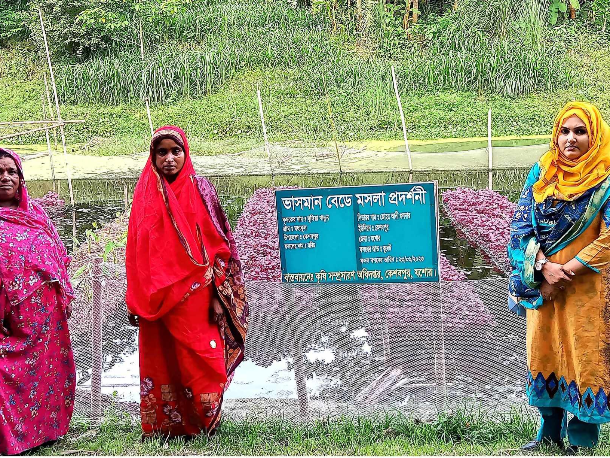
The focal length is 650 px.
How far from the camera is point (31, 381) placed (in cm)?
275

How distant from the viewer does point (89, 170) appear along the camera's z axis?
41.6 ft

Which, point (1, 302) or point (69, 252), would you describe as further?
point (69, 252)

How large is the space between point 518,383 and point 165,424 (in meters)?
1.72

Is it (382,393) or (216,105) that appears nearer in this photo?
(382,393)

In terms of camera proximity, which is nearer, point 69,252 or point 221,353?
point 221,353

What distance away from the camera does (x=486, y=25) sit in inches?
648

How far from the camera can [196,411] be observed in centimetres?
282

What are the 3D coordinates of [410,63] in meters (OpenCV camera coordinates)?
(2.54, -3.96, 15.68)

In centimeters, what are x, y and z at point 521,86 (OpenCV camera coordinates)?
(489, -322, 1483)

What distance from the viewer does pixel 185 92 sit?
1574 centimetres

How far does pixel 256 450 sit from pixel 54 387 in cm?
93

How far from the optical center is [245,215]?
23.8 feet

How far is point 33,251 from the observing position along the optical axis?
2770mm

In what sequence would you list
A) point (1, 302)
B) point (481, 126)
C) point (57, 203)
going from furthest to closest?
point (481, 126), point (57, 203), point (1, 302)

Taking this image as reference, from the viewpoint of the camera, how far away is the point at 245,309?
118 inches

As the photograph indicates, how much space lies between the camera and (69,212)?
9.82 meters

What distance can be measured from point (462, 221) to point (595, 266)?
494cm

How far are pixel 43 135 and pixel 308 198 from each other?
12884 millimetres

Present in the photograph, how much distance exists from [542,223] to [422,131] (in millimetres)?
11270

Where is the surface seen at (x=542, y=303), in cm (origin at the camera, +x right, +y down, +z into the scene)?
(92, 29, 254)

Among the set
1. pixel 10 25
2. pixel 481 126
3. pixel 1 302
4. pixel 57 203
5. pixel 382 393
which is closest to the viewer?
pixel 1 302

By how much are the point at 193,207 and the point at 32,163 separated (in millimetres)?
11319
